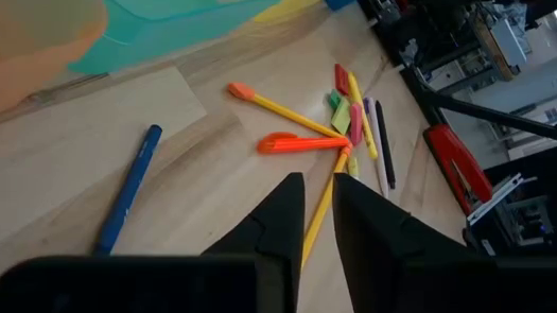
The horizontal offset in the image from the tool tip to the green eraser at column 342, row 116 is 4.9 cm right.
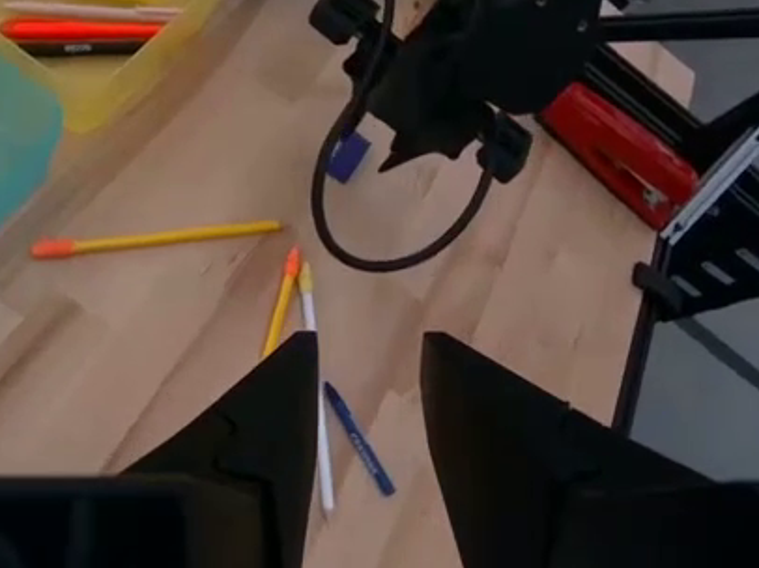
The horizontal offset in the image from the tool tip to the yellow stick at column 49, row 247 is 18.7 cm left.
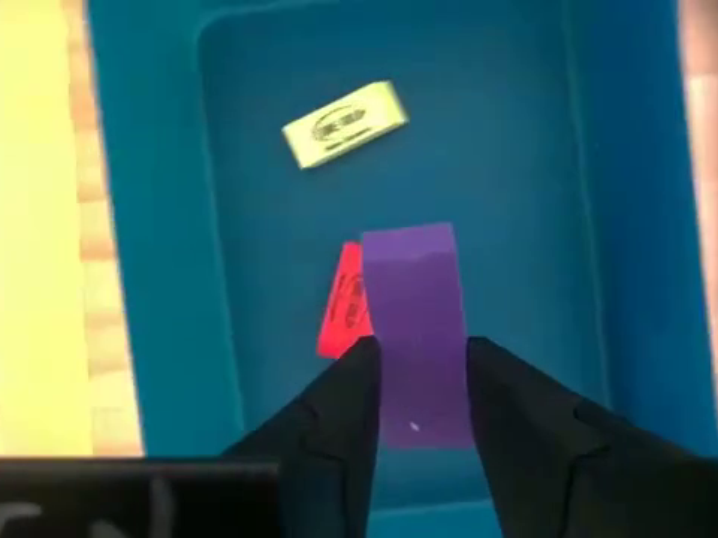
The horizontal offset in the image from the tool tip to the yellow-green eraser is 1.9 cm left.
